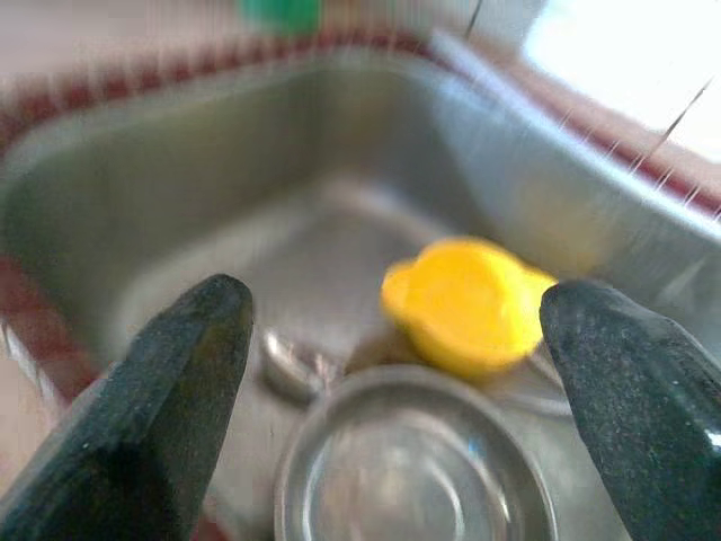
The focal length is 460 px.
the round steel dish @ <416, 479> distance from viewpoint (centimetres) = 28.8
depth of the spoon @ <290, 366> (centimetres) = 30.6
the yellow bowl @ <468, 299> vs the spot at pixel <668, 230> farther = yellow bowl @ <468, 299>
